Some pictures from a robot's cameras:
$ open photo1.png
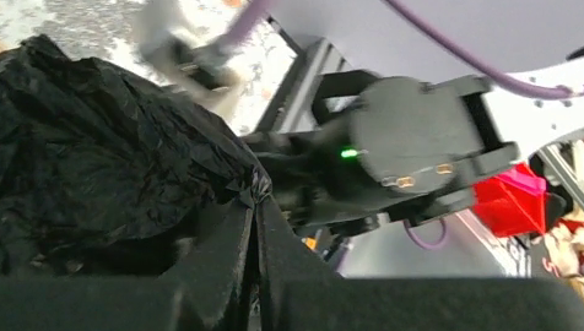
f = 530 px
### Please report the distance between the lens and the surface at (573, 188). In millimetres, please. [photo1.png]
1321 millimeters

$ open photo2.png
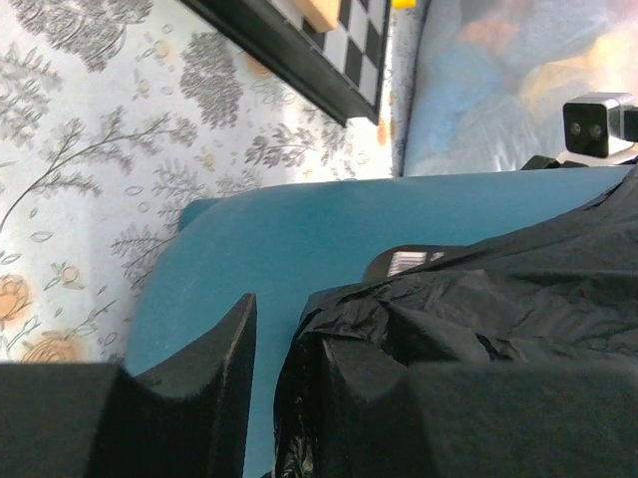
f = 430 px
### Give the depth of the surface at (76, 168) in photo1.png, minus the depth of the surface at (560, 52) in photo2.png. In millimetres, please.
-232 millimeters

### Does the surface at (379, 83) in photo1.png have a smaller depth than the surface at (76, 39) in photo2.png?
No

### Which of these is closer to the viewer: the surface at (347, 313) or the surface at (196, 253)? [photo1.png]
The surface at (347, 313)

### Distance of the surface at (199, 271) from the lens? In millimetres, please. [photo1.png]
89 millimeters

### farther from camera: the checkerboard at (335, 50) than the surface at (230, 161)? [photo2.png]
Yes

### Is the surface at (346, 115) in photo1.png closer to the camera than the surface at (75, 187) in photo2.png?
No

